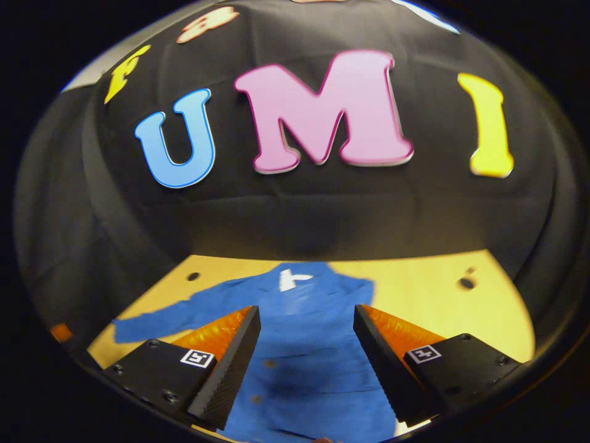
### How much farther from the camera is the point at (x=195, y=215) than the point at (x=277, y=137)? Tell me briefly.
By about 18.5 centimeters.

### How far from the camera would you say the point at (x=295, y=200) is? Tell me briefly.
It's 48.5 centimeters away.

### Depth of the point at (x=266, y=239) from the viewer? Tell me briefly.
Somewhere near 58.3 centimeters.

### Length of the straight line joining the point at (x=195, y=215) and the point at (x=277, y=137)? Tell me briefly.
39.0 centimeters

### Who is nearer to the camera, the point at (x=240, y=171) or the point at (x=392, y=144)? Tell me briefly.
The point at (x=392, y=144) is the nearer one.

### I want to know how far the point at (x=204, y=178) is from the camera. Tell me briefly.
I'd say 50.1 centimeters.

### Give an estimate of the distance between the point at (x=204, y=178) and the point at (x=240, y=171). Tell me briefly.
It's about 11.9 centimeters.

